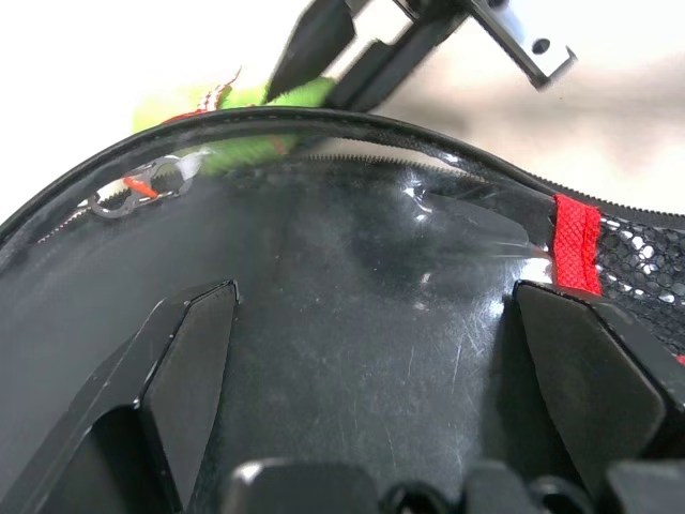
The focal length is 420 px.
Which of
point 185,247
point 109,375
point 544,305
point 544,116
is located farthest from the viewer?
point 544,116

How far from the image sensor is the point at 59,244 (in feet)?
0.407

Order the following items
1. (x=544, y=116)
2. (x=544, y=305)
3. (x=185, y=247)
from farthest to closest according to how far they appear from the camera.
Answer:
1. (x=544, y=116)
2. (x=185, y=247)
3. (x=544, y=305)

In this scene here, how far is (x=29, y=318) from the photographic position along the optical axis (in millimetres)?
113

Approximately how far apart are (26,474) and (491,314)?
0.092 metres

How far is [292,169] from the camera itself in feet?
0.430

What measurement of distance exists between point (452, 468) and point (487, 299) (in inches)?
1.58

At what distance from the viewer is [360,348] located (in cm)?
10.0

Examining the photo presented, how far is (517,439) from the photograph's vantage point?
8.7 centimetres

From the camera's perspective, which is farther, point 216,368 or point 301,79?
point 301,79

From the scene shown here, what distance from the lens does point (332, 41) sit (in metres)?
0.143

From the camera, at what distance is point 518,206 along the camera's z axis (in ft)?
0.384

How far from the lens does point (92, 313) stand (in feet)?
0.371

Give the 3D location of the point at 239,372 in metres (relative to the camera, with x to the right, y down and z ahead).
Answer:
(-0.024, 0.026, 0.098)

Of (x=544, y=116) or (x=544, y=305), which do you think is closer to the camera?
(x=544, y=305)

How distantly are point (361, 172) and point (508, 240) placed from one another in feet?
0.153

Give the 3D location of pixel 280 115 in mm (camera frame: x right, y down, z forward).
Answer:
(-19, -45, 132)

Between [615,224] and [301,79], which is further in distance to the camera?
[301,79]

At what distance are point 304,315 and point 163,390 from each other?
1.83 inches

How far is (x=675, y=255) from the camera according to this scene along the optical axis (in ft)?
0.357

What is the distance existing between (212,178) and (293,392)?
0.073 meters

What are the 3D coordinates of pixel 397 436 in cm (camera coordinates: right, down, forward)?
(1.2, 3.8, 8.9)

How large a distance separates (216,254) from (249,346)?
1.21 inches
